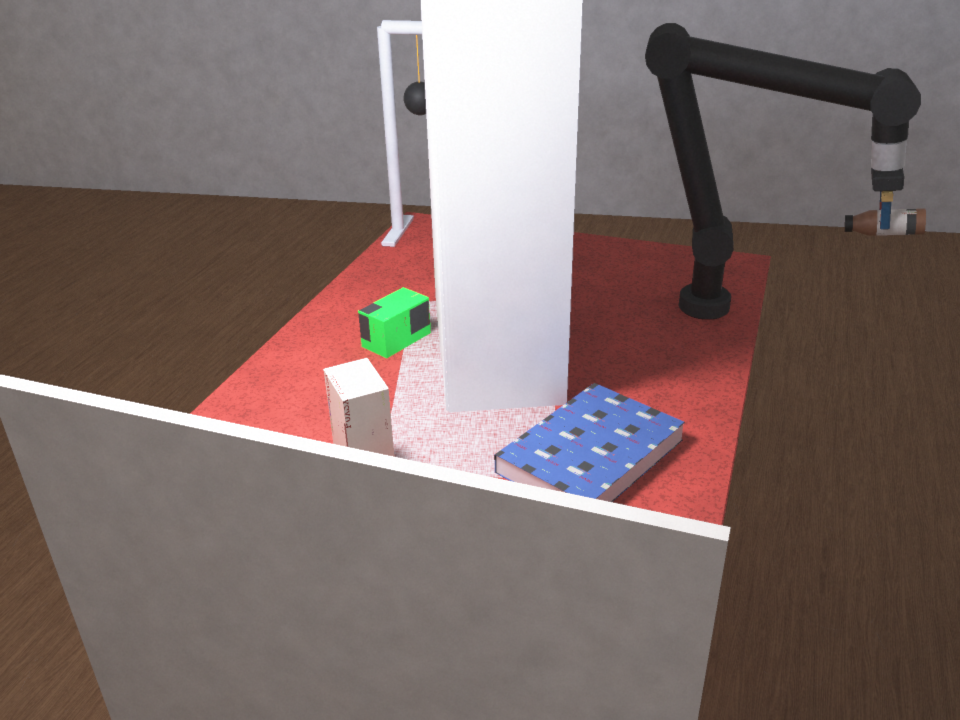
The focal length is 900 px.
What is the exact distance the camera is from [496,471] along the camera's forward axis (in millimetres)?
1338

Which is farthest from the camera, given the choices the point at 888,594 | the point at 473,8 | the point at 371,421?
the point at 888,594

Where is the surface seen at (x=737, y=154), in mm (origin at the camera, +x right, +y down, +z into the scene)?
(1152, -920, 4026)

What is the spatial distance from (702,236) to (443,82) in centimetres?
65.2

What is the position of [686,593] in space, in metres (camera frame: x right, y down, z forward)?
(0.204, 0.231, 0.890)

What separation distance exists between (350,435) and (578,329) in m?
0.603

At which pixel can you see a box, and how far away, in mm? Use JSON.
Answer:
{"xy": [394, 322], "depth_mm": 1601}

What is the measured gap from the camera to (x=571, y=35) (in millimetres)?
1175

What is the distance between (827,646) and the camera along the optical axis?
6.853 feet

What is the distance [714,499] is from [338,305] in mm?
861

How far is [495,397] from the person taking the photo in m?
1.465

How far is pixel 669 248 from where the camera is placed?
1.993 m

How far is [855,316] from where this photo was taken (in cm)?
340.6

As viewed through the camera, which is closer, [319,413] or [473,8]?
[473,8]

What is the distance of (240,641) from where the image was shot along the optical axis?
1198mm

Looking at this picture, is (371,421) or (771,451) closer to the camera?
(371,421)

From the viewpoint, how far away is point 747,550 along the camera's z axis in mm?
2360

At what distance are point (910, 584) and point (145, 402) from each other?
235.5 cm
